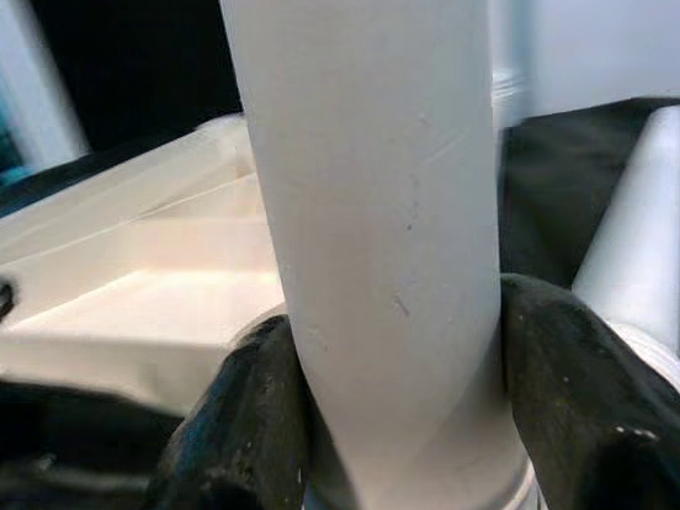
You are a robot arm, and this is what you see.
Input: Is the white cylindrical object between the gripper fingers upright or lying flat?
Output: Upright.
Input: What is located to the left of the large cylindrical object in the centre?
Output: A cream-white, tray-like object with raised edges is to the left of the cylinder.
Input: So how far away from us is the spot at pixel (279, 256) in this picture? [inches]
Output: Roughly 3.0 inches
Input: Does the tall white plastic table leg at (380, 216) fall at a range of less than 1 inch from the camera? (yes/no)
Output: No
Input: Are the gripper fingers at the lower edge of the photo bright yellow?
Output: No, they are black.
